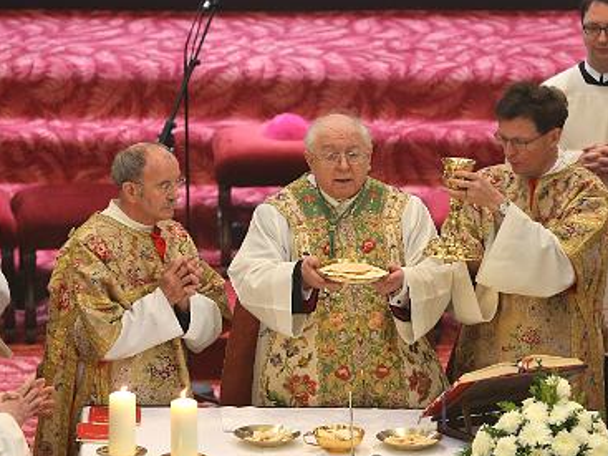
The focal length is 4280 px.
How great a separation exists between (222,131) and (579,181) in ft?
23.7

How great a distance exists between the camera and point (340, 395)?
14155 millimetres

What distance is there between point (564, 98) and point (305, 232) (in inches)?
38.8

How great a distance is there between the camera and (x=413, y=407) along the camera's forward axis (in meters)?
14.1

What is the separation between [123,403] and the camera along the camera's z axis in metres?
12.4

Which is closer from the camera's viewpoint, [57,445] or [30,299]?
[57,445]

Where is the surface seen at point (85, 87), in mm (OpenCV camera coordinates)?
(-1206, -777, 23629)

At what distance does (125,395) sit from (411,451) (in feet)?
3.14

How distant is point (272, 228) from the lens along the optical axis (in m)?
14.3

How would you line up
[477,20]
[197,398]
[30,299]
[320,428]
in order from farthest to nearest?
[477,20] → [30,299] → [197,398] → [320,428]

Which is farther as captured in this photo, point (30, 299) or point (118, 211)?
point (30, 299)

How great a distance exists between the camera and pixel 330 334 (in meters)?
14.2

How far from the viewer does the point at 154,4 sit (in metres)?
26.0

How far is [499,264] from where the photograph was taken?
554 inches

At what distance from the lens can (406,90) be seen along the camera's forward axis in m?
23.5

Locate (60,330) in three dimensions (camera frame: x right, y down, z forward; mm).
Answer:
(-781, 329, 13744)

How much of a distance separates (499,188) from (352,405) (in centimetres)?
127

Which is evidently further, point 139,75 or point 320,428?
point 139,75

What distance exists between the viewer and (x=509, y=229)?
14037 mm

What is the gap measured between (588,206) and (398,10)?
457 inches

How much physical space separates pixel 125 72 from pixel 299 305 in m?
9.84

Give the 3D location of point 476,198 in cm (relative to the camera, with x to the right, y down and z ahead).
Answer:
(56, -10, 1392)

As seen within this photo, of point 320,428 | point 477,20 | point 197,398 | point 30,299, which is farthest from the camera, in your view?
point 477,20
